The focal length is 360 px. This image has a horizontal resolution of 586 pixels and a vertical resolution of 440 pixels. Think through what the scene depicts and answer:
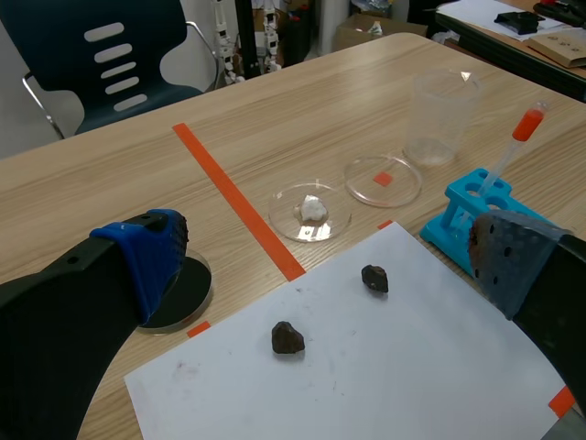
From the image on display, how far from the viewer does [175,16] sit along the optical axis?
109.4 cm

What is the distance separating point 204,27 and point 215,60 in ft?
0.751

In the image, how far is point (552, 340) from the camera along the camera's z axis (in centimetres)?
8.1

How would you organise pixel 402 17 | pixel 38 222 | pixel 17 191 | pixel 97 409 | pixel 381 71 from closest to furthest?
pixel 97 409 < pixel 38 222 < pixel 17 191 < pixel 381 71 < pixel 402 17

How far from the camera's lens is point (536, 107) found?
9.50 inches

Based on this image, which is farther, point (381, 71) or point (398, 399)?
point (381, 71)

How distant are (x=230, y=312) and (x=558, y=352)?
0.274m

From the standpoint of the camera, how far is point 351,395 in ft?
0.896

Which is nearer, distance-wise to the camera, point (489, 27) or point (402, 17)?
point (489, 27)

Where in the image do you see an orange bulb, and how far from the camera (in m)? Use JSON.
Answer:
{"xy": [528, 125], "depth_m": 0.247}

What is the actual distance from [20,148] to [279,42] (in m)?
1.654

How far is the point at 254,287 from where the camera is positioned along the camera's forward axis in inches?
13.41

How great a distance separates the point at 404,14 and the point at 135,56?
1.589 metres

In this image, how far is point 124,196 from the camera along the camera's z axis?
428 mm

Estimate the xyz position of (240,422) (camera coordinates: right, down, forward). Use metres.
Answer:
(-0.041, 0.143, 0.262)

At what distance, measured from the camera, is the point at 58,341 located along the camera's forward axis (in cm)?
6.7

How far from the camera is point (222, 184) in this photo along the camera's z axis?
0.439m

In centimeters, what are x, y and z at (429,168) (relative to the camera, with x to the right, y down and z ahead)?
(16.9, -7.4, 45.3)
